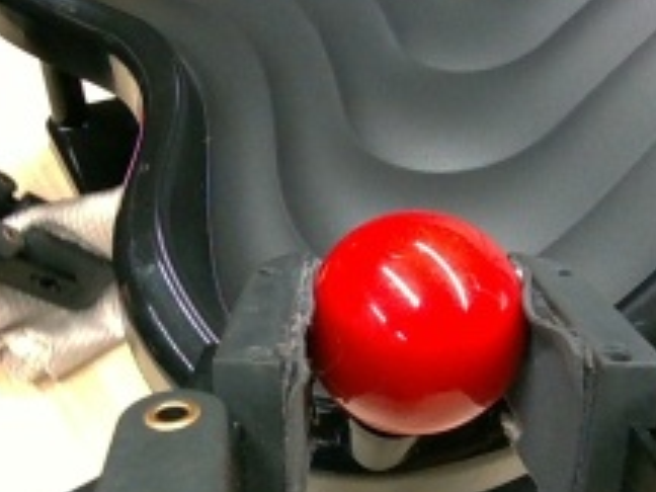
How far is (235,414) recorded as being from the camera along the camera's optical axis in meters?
0.075

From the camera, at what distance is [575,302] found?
3.46 inches

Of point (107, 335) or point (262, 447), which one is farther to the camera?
point (107, 335)

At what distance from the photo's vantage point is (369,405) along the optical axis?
0.294 ft

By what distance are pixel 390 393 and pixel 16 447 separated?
18.6 centimetres

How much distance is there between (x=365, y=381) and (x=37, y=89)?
347mm

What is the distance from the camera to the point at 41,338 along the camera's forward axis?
0.242 meters

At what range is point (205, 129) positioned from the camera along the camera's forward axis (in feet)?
0.604

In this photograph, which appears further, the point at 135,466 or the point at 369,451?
the point at 369,451

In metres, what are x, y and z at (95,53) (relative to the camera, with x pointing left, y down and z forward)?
(0.071, -0.059, 0.207)

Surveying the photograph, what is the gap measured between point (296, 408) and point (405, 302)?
0.82 inches

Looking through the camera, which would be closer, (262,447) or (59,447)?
(262,447)

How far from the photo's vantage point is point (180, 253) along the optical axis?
15.9 cm

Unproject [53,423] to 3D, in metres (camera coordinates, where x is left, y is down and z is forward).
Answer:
(0.097, 0.063, 0.233)

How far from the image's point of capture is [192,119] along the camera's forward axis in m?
0.182

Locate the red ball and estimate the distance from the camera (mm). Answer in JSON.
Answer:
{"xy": [414, 320], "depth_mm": 87}

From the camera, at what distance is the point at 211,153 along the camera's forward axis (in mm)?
180

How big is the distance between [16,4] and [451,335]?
191mm
